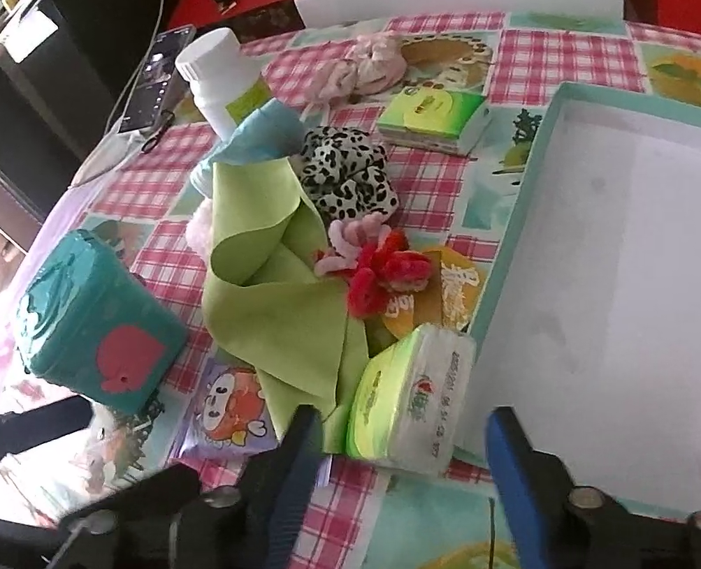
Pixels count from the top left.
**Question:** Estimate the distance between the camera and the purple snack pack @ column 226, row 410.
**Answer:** The depth is 7.8 inches.

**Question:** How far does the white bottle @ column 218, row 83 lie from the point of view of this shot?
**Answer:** I'd say 11.4 inches.

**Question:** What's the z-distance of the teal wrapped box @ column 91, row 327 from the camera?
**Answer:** Maybe 7.5 inches.

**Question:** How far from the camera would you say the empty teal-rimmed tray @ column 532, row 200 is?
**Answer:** That's 8.4 inches.

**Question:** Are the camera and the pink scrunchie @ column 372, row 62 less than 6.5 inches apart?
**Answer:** no

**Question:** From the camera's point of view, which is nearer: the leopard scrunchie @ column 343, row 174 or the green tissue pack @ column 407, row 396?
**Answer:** The green tissue pack is in front.

